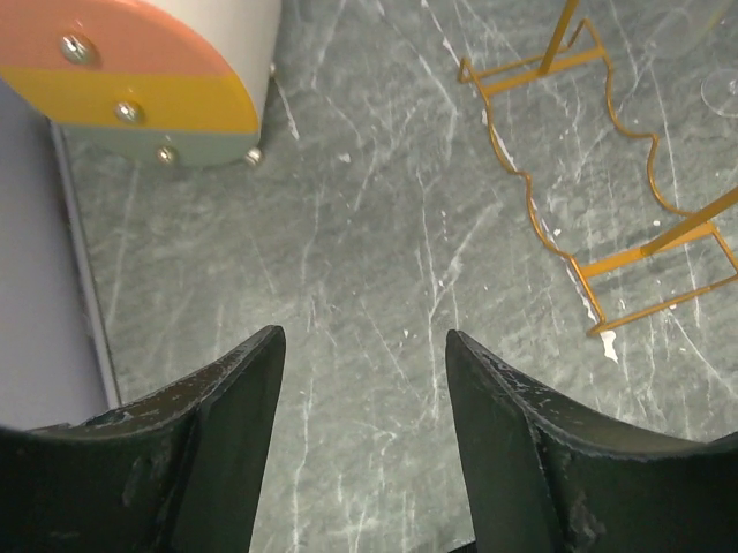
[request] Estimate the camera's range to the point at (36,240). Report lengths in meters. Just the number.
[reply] 0.498
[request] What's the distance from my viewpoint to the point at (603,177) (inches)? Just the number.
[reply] 20.5
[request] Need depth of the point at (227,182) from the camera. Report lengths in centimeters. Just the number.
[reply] 54.1
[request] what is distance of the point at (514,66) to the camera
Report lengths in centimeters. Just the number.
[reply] 56.5
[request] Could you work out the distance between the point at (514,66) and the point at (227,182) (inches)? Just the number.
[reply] 15.2
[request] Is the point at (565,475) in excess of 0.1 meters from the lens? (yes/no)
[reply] no
